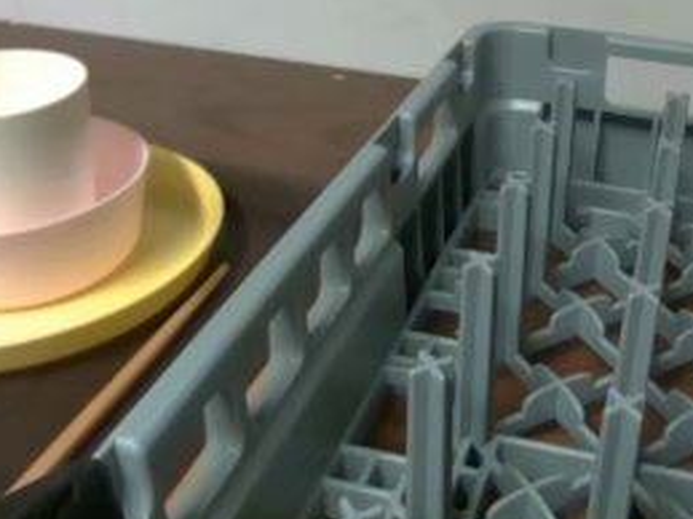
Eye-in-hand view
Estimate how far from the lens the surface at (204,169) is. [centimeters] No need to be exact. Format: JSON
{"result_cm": 53}
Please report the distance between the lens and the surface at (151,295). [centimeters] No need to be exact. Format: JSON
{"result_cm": 40}
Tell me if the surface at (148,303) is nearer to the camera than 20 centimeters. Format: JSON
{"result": false}
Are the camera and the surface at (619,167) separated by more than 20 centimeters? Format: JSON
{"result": true}
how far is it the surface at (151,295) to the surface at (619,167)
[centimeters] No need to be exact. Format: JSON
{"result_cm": 23}
